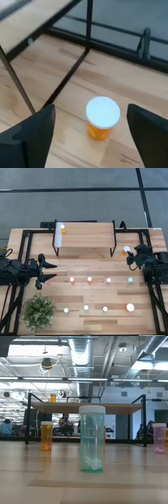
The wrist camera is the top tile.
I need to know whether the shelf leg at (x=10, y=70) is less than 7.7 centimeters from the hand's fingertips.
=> nope
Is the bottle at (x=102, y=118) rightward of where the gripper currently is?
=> yep
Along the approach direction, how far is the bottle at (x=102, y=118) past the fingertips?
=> around 70 millimeters
